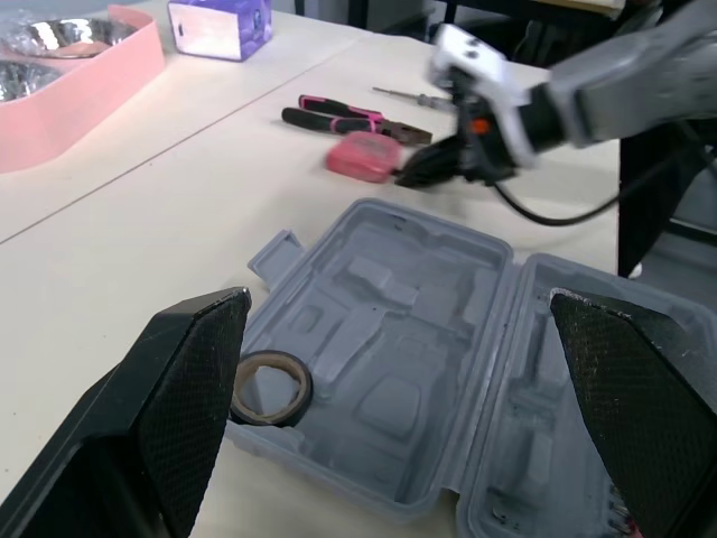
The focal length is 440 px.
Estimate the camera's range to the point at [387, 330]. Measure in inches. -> 10.1 in.
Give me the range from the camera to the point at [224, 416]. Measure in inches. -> 3.4 in.
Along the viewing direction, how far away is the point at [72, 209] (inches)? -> 13.2 in.
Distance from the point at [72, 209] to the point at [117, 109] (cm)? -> 17.7 cm.
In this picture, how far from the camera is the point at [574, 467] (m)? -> 0.204 m.
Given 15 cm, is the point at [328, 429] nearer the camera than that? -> No.
